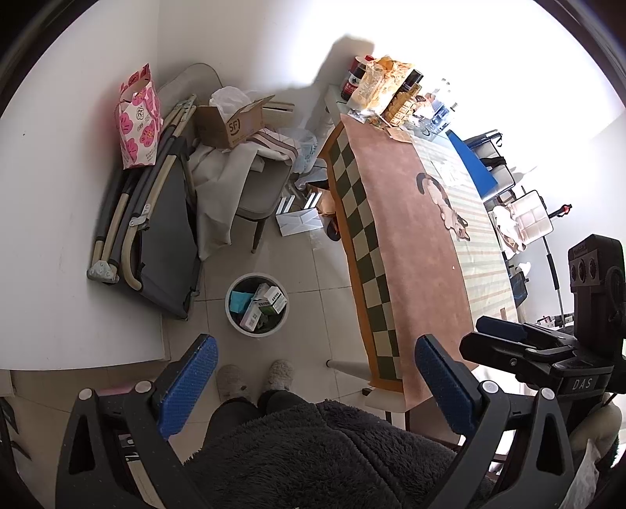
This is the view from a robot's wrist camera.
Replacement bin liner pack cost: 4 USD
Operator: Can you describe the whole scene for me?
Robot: A wide-angle view looks down on a tiled room, with a long table covered by a brown mat on the right and bottles and food packages at its far end. On the left there's a dark folded frame with a pink patterned bag on top, next to a grey chair holding an open cardboard box and cloth. A bin with boxes in it sits on the floor near a person's feet, and blue-padded gripper jaws show at the bottom.
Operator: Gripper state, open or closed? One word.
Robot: Open
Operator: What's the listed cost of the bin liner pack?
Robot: The bin liner pack costs 4 USD.
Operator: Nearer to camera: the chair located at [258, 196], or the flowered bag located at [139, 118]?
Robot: the flowered bag
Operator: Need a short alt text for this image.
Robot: Cluttered room seen from above
